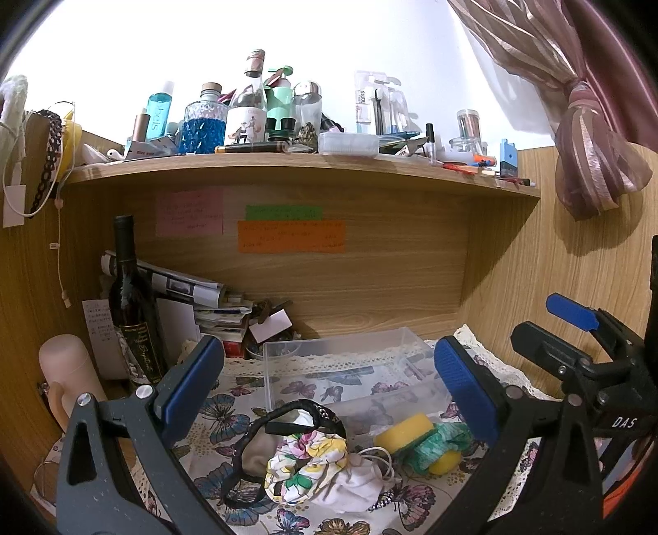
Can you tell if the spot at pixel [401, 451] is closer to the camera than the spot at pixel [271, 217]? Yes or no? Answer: yes
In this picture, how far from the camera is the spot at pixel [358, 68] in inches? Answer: ~17.3 inches
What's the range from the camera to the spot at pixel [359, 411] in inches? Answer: ~10.4 inches
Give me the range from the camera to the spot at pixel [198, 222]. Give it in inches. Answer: ~17.1 inches
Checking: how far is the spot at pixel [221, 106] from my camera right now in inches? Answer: ~10.0 inches
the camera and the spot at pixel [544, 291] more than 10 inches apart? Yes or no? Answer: yes
